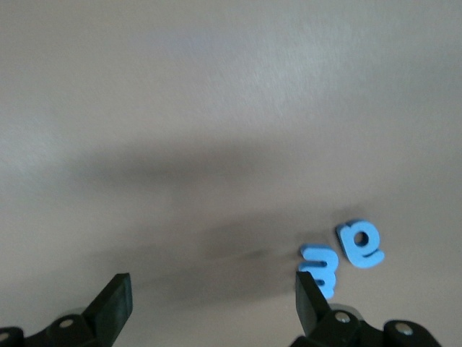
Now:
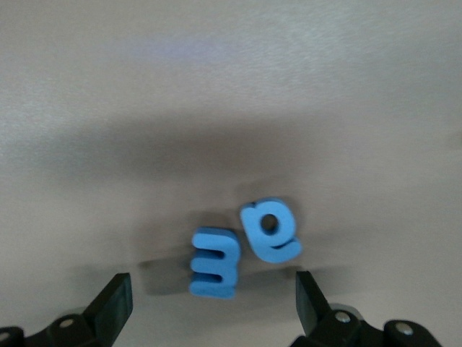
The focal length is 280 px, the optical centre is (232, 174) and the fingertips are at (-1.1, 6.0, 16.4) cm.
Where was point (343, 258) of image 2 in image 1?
[416, 262]
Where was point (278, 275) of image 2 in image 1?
[367, 277]
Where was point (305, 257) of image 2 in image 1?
[387, 263]
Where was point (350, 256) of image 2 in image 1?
[421, 260]
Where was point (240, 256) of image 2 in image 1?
[338, 264]
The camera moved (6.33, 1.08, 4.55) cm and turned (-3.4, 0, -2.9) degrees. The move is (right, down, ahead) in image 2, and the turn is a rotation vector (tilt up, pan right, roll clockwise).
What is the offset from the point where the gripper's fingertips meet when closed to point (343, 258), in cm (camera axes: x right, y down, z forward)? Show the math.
Match in image 1: (416, 262)
Lens distortion: small
With the camera's turn undone = (416, 262) rotated by (3.4, 0, 2.9) degrees = (409, 253)
Disparity in x = 409 - 343 = 66 px
Pixels from centre = 409 - 232 = 177 px
Depth = (focal length × move right - pixels from centre × move ahead) / disparity = (280 × 6.33 - 177 × 4.55) / 66 = (1772.4 - 805.35) / 66 = 967.05 / 66 = 14.7 cm
Right of the camera = (x - centre x) × depth / focal length = (343 - 232) × 14.7 / 280 = 5.8 cm
Down from the camera = (y - centre y) × depth / focal length = (258 - 174) × 14.7 / 280 = 4.4 cm
Offset = (right, down, depth) - fingertips = (5.8, 4.4, 14.7) - (-1.1, 6.0, 16.4) = (6.9, -1.6, -1.7) cm
Between the fingers? no
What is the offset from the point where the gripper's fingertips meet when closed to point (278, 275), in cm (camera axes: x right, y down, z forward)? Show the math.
Match in image 1: (367, 277)
Lens distortion: small
With the camera's turn undone = (367, 277) rotated by (3.4, 0, 2.9) degrees = (359, 265)
Disparity in x = 359 - 278 = 81 px
Pixels from centre = 359 - 232 = 127 px
Depth = (focal length × move right - pixels from centre × move ahead) / disparity = (280 × 6.33 - 127 × 4.55) / 81 = (1772.4 - 577.85) / 81 = 1194.55 / 81 = 14.7 cm
Right of the camera = (x - centre x) × depth / focal length = (278 - 232) × 14.7 / 280 = 2.4 cm
Down from the camera = (y - centre y) × depth / focal length = (275 - 174) × 14.7 / 280 = 5.3 cm
Offset = (right, down, depth) - fingertips = (2.4, 5.3, 14.7) - (-1.1, 6.0, 16.4) = (3.5, -0.7, -1.7) cm
Between the fingers? maybe
